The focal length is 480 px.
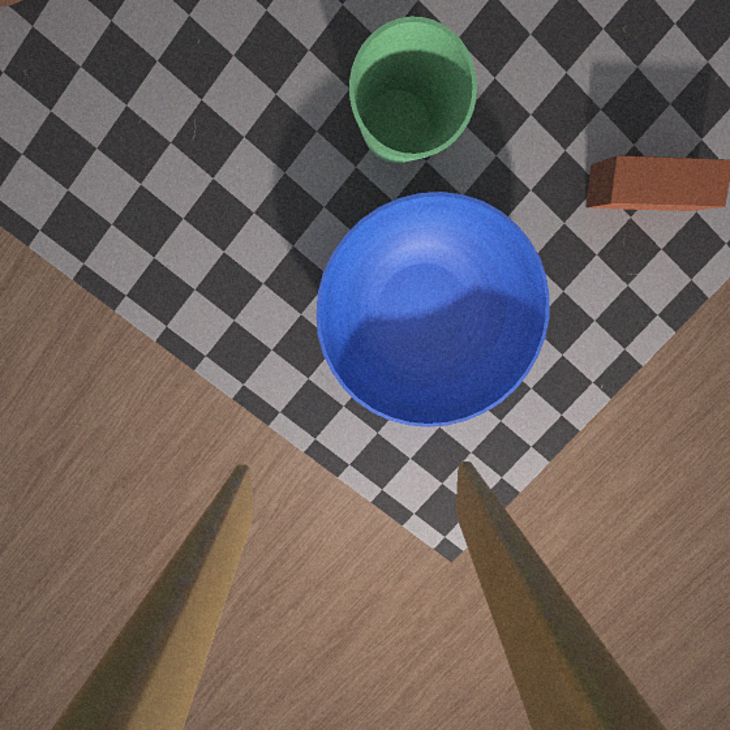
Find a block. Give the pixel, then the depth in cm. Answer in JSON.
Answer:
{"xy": [658, 183], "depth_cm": 37.4}

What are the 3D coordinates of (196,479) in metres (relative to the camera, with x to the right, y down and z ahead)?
(-0.503, 0.340, 1.439)

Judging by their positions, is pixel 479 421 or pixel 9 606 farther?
pixel 9 606

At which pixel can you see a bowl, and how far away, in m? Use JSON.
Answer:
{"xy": [433, 309], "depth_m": 0.424}

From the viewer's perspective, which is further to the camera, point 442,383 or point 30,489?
point 30,489

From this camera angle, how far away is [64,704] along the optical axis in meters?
1.599

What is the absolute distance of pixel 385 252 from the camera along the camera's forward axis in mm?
402

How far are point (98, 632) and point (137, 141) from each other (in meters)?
1.690

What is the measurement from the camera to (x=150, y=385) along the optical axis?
1366 millimetres

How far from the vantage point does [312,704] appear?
165.0cm

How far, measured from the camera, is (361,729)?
168.5 centimetres

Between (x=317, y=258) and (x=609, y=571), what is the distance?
1638 millimetres

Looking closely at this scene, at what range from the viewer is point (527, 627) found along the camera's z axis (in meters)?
0.073

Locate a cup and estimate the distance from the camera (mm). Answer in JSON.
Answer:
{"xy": [412, 89], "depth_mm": 377}

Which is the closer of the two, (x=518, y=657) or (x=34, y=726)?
(x=518, y=657)

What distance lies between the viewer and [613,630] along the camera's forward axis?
1.643 metres

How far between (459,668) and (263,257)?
1.720 metres

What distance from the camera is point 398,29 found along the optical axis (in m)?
0.300

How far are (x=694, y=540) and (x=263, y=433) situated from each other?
56.27 inches

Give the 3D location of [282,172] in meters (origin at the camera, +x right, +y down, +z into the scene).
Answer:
(-0.068, -0.158, 0.396)
